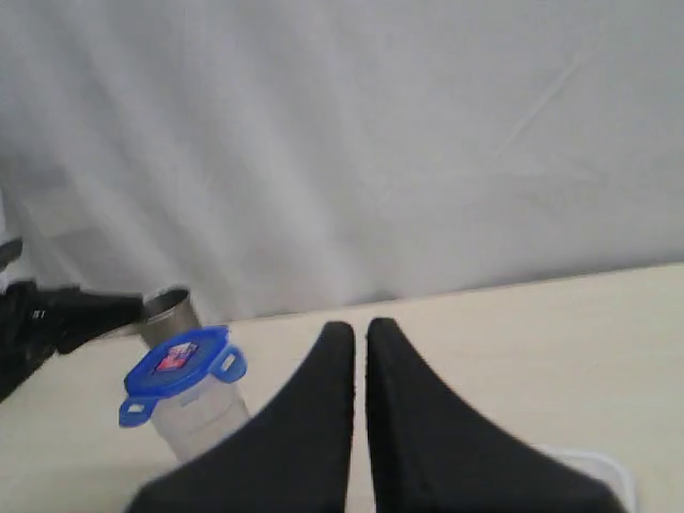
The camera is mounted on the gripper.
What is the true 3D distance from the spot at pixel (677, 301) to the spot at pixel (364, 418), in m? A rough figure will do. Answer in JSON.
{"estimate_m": 0.36}
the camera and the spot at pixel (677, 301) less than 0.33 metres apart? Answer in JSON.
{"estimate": false}
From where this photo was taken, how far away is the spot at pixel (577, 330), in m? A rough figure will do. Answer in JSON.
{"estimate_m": 0.59}
